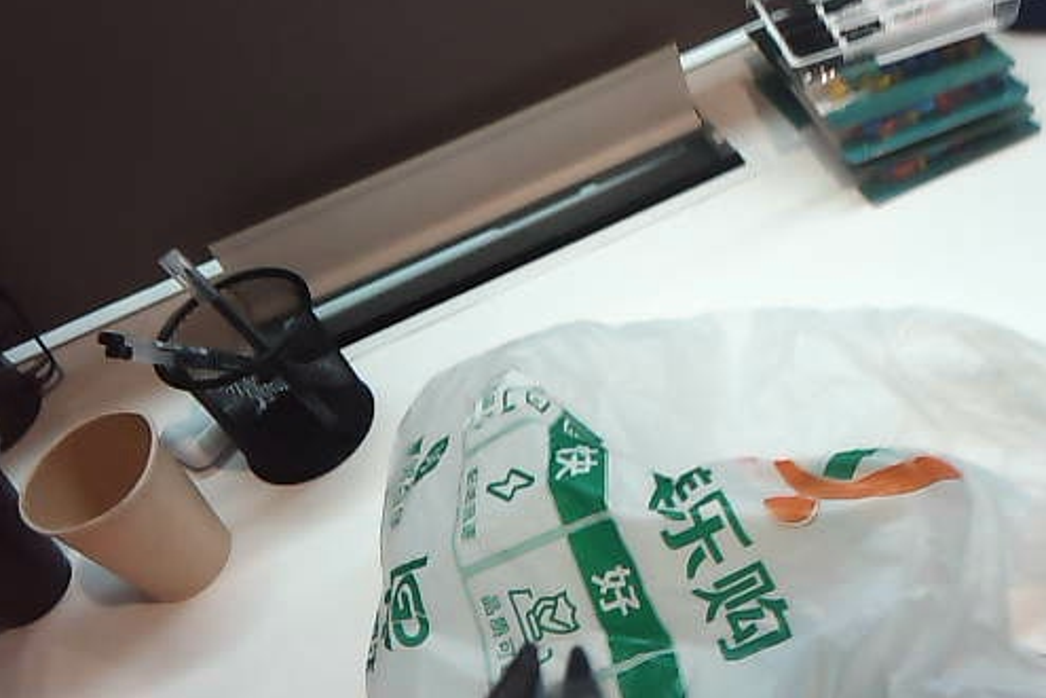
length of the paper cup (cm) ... 11
